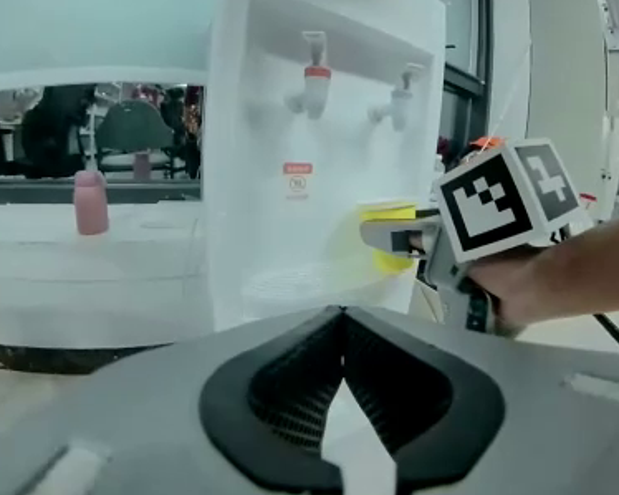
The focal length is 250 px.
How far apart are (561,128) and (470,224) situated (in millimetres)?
1413

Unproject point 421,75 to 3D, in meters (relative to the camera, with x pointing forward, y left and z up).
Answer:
(0.256, -0.147, 0.222)

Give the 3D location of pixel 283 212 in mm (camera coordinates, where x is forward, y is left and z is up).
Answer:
(270, 28, 37)

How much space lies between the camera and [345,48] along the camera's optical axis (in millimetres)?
211

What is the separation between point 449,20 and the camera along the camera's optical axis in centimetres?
88.6

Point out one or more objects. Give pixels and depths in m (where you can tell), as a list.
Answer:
- pink bottle (90, 201)
- dispenser (315, 149): 0.256 m
- cup (391, 262)

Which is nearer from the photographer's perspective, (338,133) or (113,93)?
(338,133)

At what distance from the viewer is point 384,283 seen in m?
0.35

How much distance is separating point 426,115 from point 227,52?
256mm

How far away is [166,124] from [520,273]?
3.117ft

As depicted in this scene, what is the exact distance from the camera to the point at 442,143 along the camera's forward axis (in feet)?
4.50

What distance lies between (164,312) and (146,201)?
0.35 metres

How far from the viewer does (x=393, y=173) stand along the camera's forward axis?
313 millimetres

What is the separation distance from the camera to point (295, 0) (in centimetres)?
15.3

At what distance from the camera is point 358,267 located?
0.33m

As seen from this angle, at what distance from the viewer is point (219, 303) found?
0.801 ft

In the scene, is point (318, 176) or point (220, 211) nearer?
point (220, 211)
